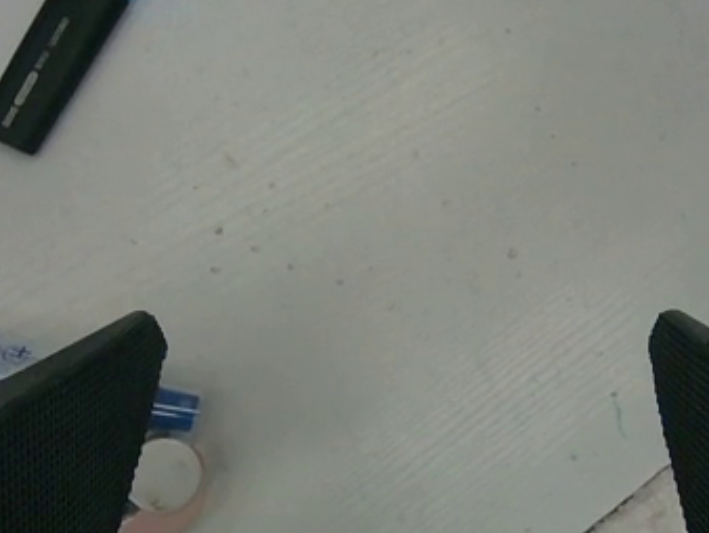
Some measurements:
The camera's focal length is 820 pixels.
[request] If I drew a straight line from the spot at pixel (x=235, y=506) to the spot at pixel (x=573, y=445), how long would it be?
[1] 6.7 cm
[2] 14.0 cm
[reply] 2
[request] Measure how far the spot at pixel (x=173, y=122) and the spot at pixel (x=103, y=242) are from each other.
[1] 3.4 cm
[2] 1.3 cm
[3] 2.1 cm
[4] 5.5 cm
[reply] 4
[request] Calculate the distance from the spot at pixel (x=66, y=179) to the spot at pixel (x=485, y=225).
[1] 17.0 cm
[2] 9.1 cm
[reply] 1
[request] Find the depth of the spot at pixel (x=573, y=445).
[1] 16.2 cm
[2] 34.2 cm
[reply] 2
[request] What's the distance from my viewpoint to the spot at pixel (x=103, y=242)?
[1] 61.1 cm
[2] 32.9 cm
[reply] 2
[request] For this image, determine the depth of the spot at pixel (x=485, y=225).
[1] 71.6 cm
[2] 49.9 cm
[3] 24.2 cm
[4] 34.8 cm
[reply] 4
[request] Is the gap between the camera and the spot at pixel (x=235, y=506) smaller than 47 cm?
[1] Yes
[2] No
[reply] 1
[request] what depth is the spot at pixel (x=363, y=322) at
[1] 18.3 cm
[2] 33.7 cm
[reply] 2
